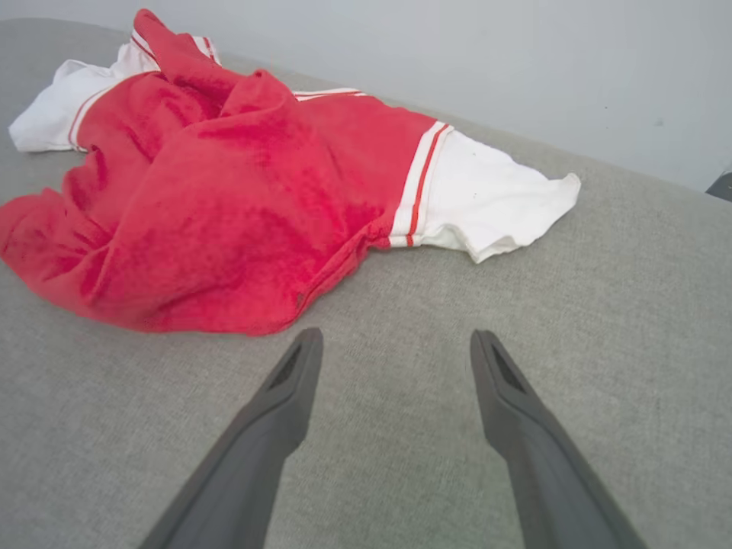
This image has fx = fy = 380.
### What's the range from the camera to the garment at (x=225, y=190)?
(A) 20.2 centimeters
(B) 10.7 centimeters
(A) 20.2 centimeters

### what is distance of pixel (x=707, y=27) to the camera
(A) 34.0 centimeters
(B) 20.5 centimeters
(A) 34.0 centimeters

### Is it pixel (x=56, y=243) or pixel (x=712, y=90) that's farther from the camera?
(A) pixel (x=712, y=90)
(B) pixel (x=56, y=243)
(A) pixel (x=712, y=90)

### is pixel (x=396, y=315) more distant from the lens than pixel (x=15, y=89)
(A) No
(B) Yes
(A) No

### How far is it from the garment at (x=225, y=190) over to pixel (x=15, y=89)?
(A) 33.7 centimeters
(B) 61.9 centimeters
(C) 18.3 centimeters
(A) 33.7 centimeters

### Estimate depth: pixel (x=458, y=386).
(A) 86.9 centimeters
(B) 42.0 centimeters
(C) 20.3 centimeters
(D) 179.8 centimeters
(C) 20.3 centimeters

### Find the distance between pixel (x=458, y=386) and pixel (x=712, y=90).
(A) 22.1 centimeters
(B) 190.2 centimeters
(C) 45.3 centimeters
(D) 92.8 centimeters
(C) 45.3 centimeters

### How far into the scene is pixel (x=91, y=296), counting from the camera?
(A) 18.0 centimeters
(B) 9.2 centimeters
(A) 18.0 centimeters

